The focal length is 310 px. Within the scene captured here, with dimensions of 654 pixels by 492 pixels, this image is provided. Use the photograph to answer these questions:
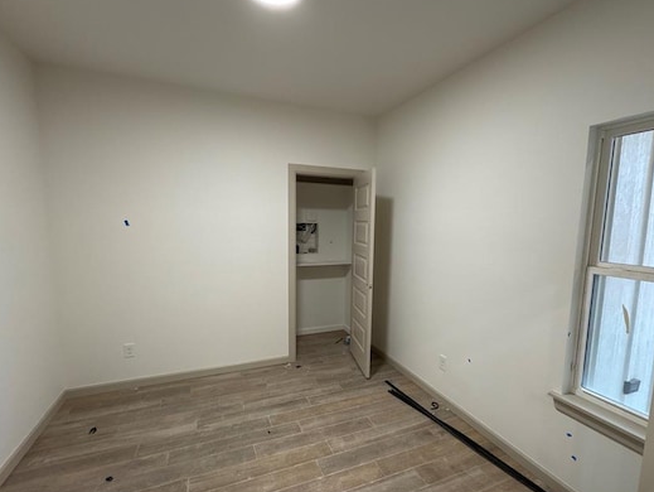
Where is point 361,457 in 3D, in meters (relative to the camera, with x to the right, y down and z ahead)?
(0.23, 1.37, 1.94)

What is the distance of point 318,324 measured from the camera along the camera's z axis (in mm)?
4311

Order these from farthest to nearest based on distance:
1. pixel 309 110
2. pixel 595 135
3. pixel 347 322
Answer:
pixel 347 322, pixel 309 110, pixel 595 135

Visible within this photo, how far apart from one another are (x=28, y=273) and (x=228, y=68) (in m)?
2.03

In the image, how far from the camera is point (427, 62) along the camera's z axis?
2.30m

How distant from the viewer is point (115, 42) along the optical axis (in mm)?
2194

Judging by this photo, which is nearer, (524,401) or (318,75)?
(524,401)

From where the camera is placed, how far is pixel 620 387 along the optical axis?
150cm

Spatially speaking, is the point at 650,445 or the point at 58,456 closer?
the point at 650,445

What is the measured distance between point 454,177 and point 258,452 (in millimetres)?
2417

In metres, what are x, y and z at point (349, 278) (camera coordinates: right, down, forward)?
(0.33, 0.46, 4.32)

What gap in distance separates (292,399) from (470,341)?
1543 millimetres

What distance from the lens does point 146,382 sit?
2.87 m

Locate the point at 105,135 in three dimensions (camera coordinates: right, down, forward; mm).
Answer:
(-1769, -872, 2664)

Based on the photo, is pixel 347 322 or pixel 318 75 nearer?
pixel 318 75

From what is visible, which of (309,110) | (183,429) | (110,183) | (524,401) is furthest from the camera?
(309,110)

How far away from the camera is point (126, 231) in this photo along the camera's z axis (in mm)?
2763

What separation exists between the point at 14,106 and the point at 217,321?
210 cm

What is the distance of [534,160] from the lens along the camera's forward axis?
5.95 feet

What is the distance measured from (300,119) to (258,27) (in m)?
1.24

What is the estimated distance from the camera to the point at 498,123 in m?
2.06

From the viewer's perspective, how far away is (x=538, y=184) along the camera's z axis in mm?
1791
